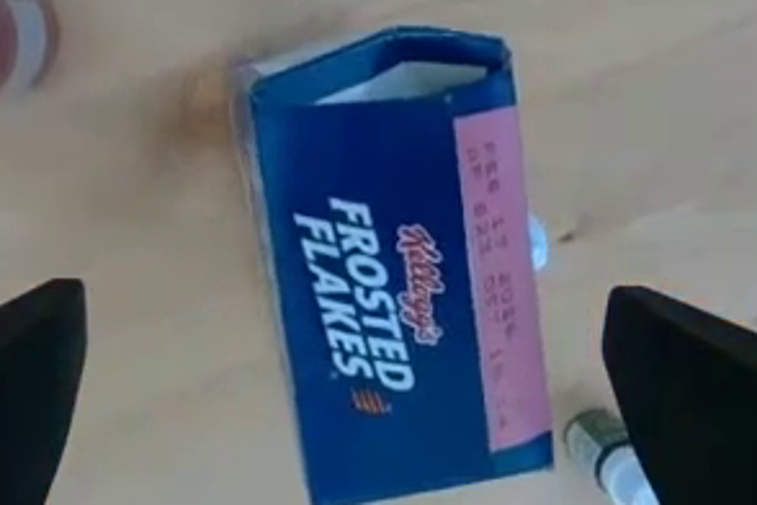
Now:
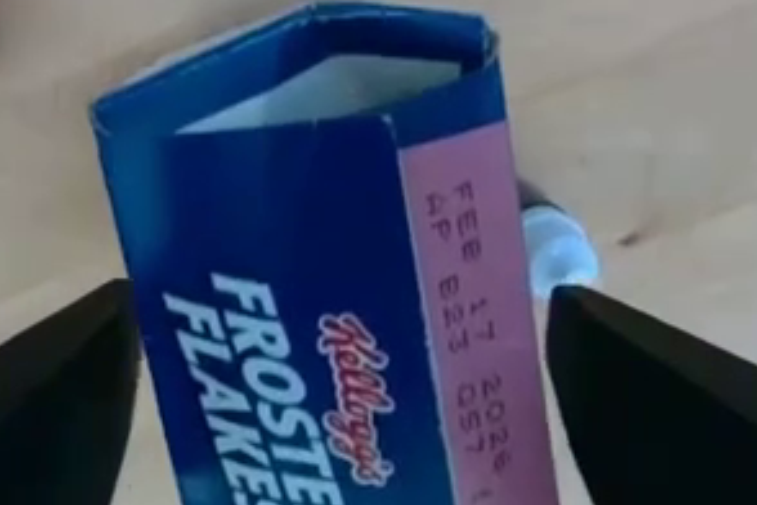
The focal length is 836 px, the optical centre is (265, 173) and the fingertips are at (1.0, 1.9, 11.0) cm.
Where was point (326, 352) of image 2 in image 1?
[402, 251]
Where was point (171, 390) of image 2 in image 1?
[291, 281]
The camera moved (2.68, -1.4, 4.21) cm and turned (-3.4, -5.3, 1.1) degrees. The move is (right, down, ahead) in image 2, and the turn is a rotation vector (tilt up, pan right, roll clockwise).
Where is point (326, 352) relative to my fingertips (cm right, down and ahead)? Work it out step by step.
In image 1: (402, 251)
Lens distortion: small
With the camera's turn undone = (402, 251) rotated by (3.4, 5.3, -1.1) degrees = (483, 199)
Parallax in x = 483 - 326 = 157 px
Pixels from centre = 483 - 265 = 218 px
Depth = (focal length * move right - pixels from centre * move ahead) / parallax = (836 * 2.68 - 218 * 4.21) / 157 = (2240.48 - 917.78) / 157 = 1322.7 / 157 = 8.4 cm
Right of the camera = (x - centre x) * depth / focal length = (326 - 265) * 8.4 / 836 = 0.6 cm
Down from the camera = (y - centre y) * depth / focal length = (352 - 173) * 8.4 / 836 = 1.8 cm
From the fingertips = (right, down, depth) - fingertips = (0.6, 1.8, 8.4) - (1.0, 1.9, 11.0) = (-0.4, -0.1, -2.6) cm
Between the fingers? yes
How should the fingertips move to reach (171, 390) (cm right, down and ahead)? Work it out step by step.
In image 1: (291, 281)
Lens distortion: small
With the camera's turn undone = (291, 281) rotated by (3.4, 5.3, -1.1) degrees = (370, 230)
Parallax in x = 370 - 171 = 199 px
Pixels from centre = 370 - 265 = 105 px
Depth = (focal length * move right - pixels from centre * move ahead) / parallax = (836 * 2.68 - 105 * 4.21) / 199 = (2240.48 - 442.05) / 199 = 1798.43 / 199 = 9.0 cm
Right of the camera = (x - centre x) * depth / focal length = (171 - 265) * 9.0 / 836 = -1.0 cm
Down from the camera = (y - centre y) * depth / focal length = (390 - 173) * 9.0 / 836 = 2.3 cm
From the fingertips = (right, down, depth) - fingertips = (-1.0, 2.3, 9.0) - (1.0, 1.9, 11.0) = (-2.0, 0.4, -2.0) cm
Between the fingers? maybe
